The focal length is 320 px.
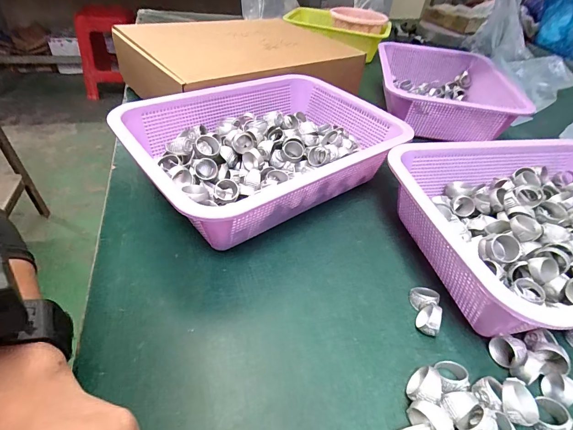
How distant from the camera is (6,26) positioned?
1.819 m

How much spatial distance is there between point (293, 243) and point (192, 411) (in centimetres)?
17.8

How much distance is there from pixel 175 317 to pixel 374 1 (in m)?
1.126

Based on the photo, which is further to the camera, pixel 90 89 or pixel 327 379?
pixel 90 89

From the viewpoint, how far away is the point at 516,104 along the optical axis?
19.66 inches

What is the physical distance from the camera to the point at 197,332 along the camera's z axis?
265 millimetres

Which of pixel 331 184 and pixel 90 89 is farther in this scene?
pixel 90 89

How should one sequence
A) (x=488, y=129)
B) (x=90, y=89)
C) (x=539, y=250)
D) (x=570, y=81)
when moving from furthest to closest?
(x=90, y=89), (x=570, y=81), (x=488, y=129), (x=539, y=250)

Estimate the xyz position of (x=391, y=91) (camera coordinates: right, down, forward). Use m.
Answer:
(0.158, -0.186, 0.487)

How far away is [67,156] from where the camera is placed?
1430 mm

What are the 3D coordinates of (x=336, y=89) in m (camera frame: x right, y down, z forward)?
(0.073, -0.183, 0.474)

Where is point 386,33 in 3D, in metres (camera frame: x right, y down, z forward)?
(0.254, -0.459, 0.819)

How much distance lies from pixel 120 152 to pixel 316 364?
340mm

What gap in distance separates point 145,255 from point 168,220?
49mm

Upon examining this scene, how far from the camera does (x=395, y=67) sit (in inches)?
27.68

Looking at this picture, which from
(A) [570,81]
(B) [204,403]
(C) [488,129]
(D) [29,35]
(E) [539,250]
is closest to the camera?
(B) [204,403]

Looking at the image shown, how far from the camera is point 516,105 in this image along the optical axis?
0.490 metres

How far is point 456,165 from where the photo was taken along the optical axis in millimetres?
391

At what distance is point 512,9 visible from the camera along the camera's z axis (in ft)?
2.535

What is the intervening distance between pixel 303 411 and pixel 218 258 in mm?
156

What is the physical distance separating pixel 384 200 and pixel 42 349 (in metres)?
0.377

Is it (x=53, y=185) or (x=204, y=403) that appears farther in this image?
(x=53, y=185)

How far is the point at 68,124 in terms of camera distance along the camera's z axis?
1.607 m
